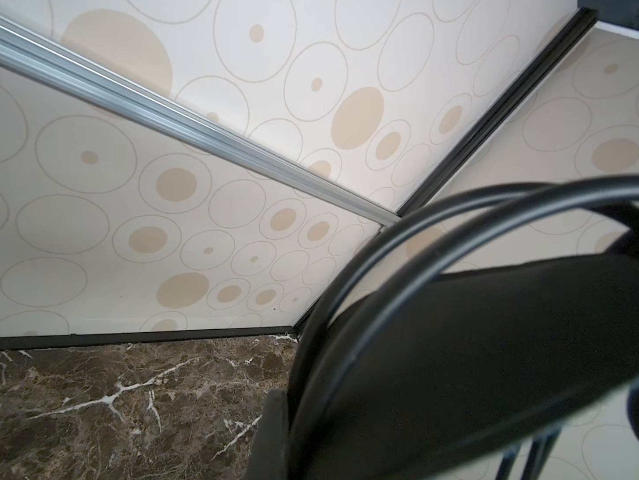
Camera-wise, the spot at (249, 61) or the spot at (287, 449), which is closer?
Answer: Between the spot at (249, 61) and the spot at (287, 449), the one more in the foreground is the spot at (287, 449).
From the camera's point of view, which is nearer: the spot at (286, 442) or the spot at (103, 5)?
Answer: Comparing the spot at (286, 442) and the spot at (103, 5), the smaller distance from the camera belongs to the spot at (286, 442).
does the spot at (574, 88) sit closer to the lens than the spot at (77, 188) does
True or false?
Answer: false
What distance is the spot at (62, 471) from the camera at?
Answer: The spot at (62, 471) sits 36.4 centimetres from the camera.
